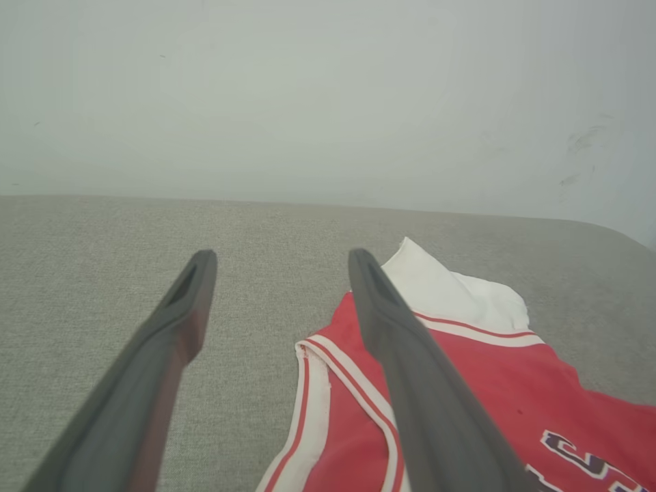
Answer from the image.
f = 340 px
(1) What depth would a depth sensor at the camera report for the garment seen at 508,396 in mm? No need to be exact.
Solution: Roughly 240 mm.
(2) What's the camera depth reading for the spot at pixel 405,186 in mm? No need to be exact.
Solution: Approximately 697 mm.
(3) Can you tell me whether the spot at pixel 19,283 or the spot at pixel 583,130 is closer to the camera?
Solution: Going with the spot at pixel 19,283.
